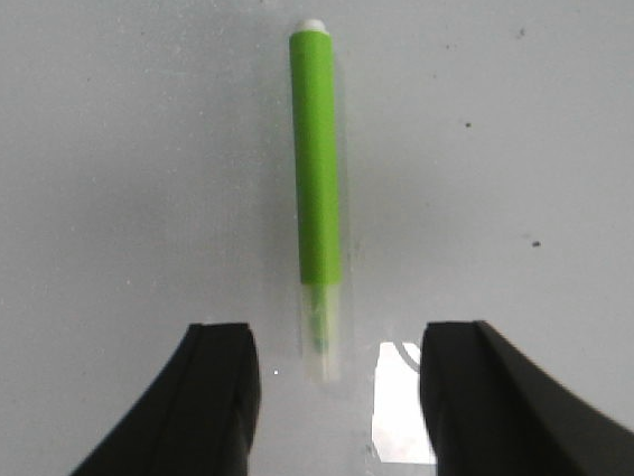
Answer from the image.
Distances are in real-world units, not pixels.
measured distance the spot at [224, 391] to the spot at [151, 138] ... 15.7 cm.
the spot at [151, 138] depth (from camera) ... 22.4 cm.
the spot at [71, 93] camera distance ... 22.5 cm.
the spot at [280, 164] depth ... 22.4 cm.
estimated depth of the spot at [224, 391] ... 9.2 cm.
